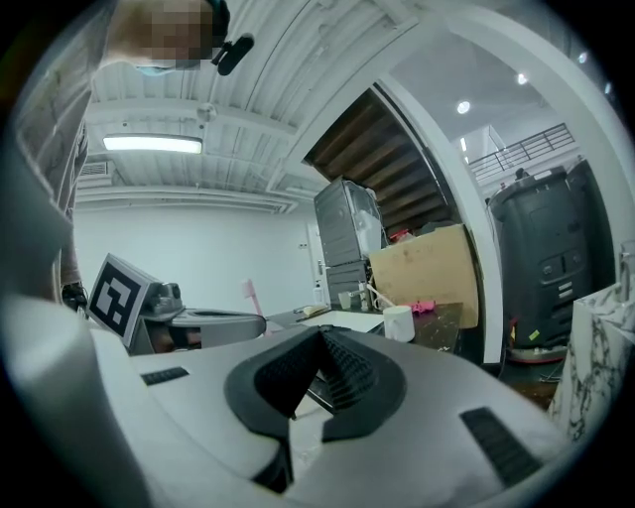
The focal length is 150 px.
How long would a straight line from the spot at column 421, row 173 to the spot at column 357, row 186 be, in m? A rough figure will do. Straight line: 1.02 metres.
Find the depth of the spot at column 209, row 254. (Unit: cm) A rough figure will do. Roughly 218 centimetres from the viewpoint.
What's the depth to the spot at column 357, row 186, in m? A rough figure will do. It's 1.44 metres away.
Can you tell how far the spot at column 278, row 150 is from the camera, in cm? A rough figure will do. Its depth is about 186 centimetres.
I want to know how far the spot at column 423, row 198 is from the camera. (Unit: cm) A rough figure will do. I'd estimate 189 centimetres.
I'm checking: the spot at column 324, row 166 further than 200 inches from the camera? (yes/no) No
